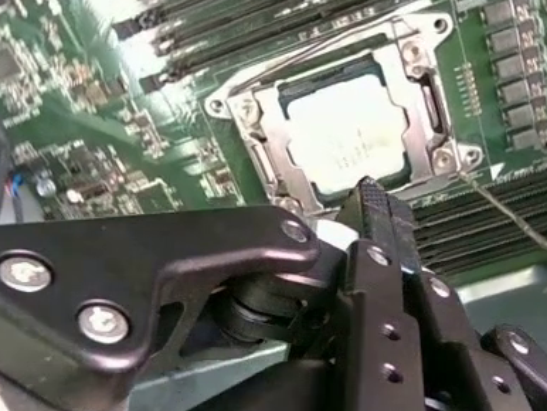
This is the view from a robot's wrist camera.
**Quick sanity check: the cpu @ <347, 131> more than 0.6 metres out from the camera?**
No

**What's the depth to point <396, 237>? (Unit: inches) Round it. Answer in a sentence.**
In this image, the depth of point <396, 237> is roughly 5 inches.

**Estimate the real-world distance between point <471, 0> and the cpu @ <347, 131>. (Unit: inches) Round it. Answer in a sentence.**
The estimated distance from the cpu @ <347, 131> to point <471, 0> is 3 inches.

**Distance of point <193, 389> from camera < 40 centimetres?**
Yes

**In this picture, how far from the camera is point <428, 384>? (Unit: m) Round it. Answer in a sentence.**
Along the camera's viewing axis, point <428, 384> is 0.10 metres out.

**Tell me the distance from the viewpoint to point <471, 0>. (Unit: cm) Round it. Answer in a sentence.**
Seen from the camera, point <471, 0> lies at a depth of 21 centimetres.

